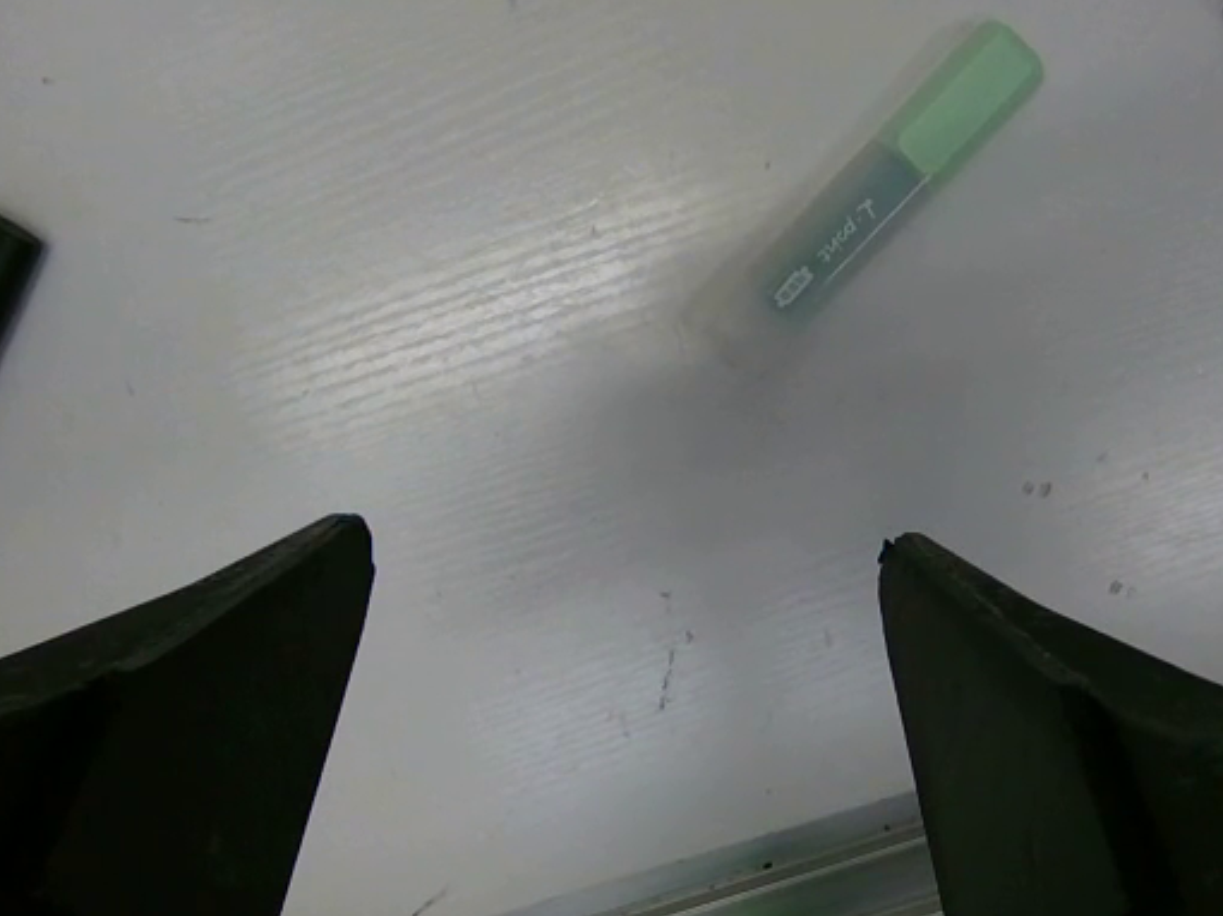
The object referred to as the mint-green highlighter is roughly 0.10 m long.
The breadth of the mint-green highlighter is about 0.02 m.
